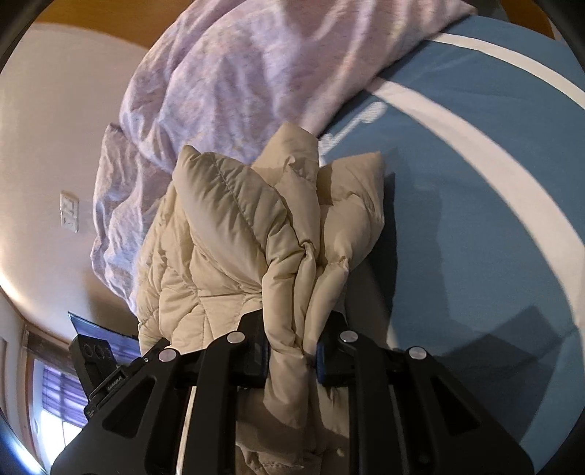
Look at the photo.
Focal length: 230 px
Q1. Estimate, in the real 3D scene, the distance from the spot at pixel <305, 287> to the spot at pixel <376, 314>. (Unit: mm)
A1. approx. 71 mm

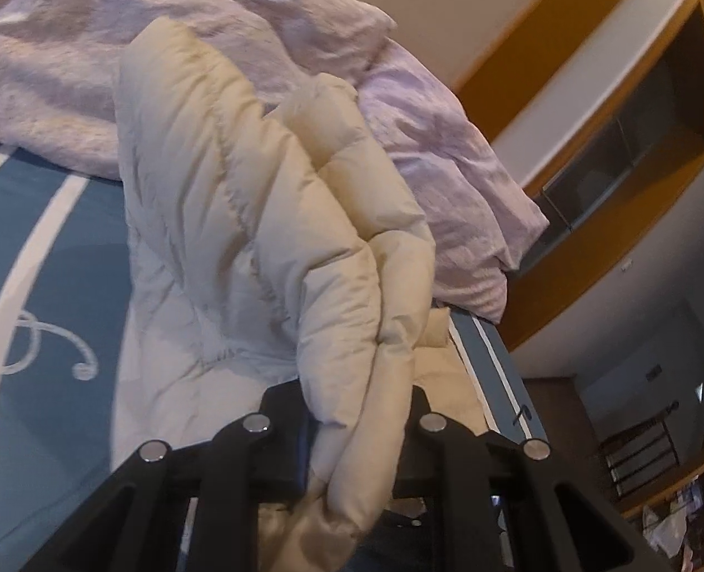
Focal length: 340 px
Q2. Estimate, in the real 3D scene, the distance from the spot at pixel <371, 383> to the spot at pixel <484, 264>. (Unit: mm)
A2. approx. 615 mm

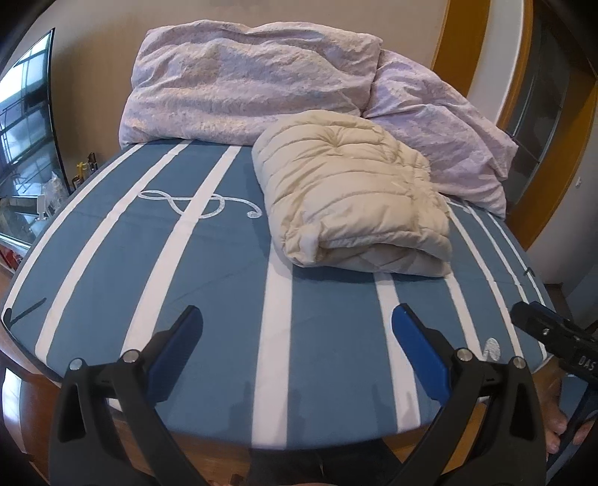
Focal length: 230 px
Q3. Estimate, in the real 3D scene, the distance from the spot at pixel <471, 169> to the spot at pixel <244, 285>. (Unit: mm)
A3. approx. 627 mm

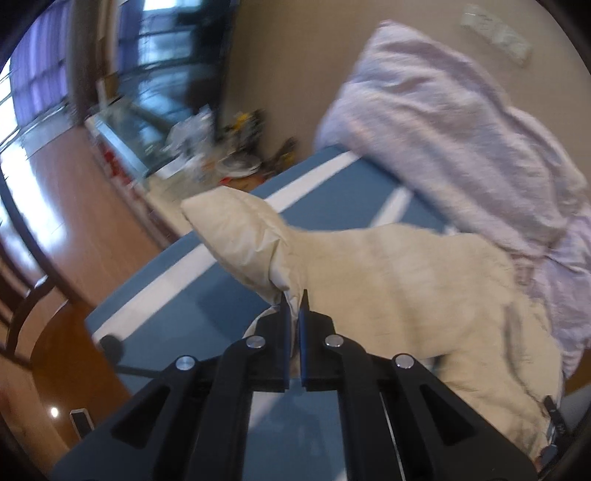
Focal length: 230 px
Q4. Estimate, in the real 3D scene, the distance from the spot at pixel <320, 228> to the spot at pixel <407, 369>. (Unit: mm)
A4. approx. 239 mm

